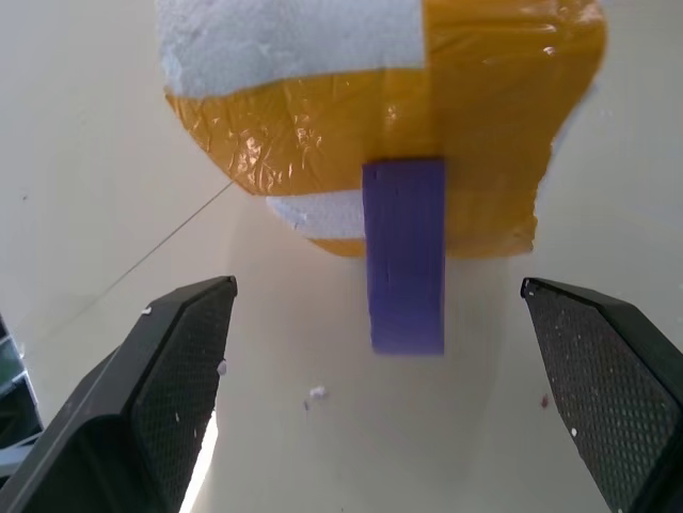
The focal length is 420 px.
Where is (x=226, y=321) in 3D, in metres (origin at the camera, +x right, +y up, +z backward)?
(-0.026, -0.015, -0.096)

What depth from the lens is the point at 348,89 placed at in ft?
0.27

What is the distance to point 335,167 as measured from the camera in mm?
100

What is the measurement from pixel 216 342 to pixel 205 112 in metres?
0.05

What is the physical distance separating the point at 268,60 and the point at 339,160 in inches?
1.02

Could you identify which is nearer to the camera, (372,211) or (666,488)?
(666,488)

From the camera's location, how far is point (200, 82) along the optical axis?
9.5cm

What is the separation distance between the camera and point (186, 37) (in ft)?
0.30

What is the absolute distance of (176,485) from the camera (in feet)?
0.22

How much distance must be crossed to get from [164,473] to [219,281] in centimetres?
4.1

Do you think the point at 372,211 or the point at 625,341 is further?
the point at 372,211

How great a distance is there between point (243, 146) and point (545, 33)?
69 millimetres

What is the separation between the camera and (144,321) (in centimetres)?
7.3

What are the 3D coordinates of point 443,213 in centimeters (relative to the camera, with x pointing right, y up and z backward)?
(2.3, 1.0, -9.4)

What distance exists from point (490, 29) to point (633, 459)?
0.240 ft

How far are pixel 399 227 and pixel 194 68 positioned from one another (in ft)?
0.19

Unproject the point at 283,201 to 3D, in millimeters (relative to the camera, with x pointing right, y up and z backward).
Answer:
(-17, 16, -122)

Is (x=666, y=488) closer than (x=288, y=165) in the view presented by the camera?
Yes

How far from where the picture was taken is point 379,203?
0.10 m

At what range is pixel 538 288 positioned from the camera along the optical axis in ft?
0.31

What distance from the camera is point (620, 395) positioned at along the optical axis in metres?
0.07
